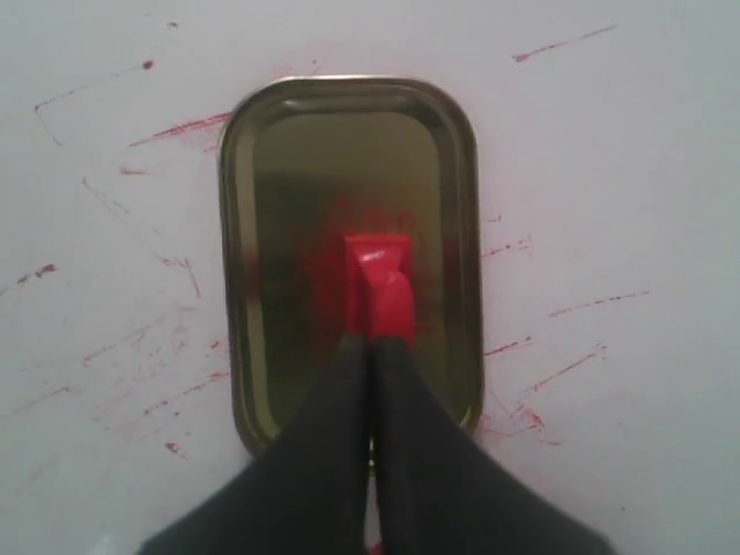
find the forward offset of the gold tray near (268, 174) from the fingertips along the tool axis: About 96 millimetres
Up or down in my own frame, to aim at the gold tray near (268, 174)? Up
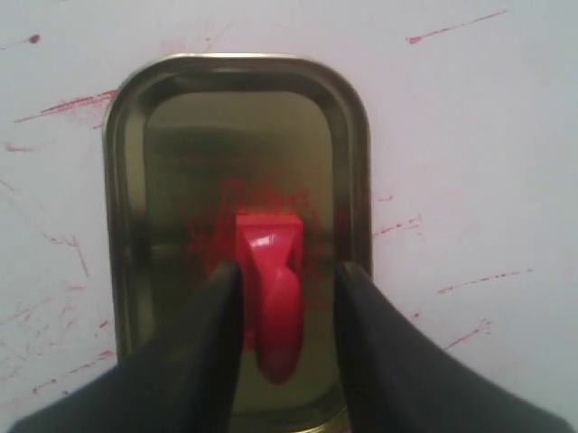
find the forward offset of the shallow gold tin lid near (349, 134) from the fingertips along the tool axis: About 56 millimetres
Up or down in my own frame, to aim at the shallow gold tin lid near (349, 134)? Up
